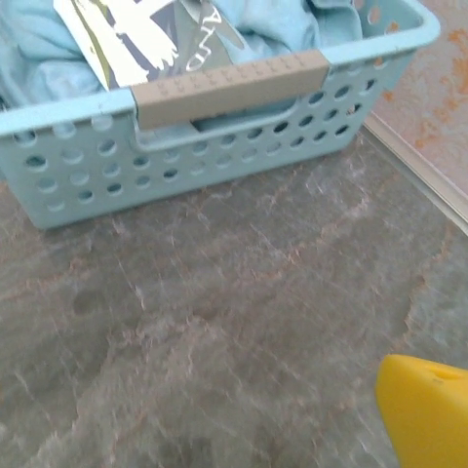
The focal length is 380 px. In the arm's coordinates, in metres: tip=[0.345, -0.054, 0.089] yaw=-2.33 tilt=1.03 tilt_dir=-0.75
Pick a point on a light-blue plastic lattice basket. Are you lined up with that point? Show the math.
Light-blue plastic lattice basket: pixel (74, 160)
Where the gripper would land, going straight down: (187, 414)
Error right in the image ≈ -0.047 m
Error up in the image ≈ 0.090 m
Image right, in the arm's axes = (cos(yaw), sin(yaw)) = (cos(-2.33), sin(-2.33)) = (-0.688, -0.725)
Image up, in the arm's axes = (-sin(yaw), cos(yaw)) = (0.725, -0.688)
Move = error right × image right + error up × image up = -0.047 × (-0.688, -0.725) + 0.090 × (0.725, -0.688) = (0.098, -0.028) m
Goal = tip + move = (0.345, -0.054) + (0.098, -0.028) = (0.443, -0.082) m
Length of the move = √(0.098² + (-0.028)²) = 0.102 m
Lined up (within 0.02 m)? 0.102 ≥ 0.02, so no
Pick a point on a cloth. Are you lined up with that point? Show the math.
Cloth: pixel (39, 65)
Where the gripper would land, going straight down: (187, 414)
Error right in the image ≈ -0.088 m
Error up in the image ≈ 0.183 m
Image right, in the arm's axes = (cos(yaw), sin(yaw)) = (cos(-2.33), sin(-2.33)) = (-0.688, -0.725)
Image up, in the arm's axes = (-sin(yaw), cos(yaw)) = (0.725, -0.688)
Move = error right × image right + error up × image up = -0.088 × (-0.688, -0.725) + 0.183 × (0.725, -0.688) = (0.193, -0.062) m
Goal = tip + move = (0.345, -0.054) + (0.193, -0.062) = (0.538, -0.116) m
Length of the move = √(0.193² + (-0.062)²) = 0.203 m
Lined up (within 0.02 m)? 0.203 ≥ 0.02, so no
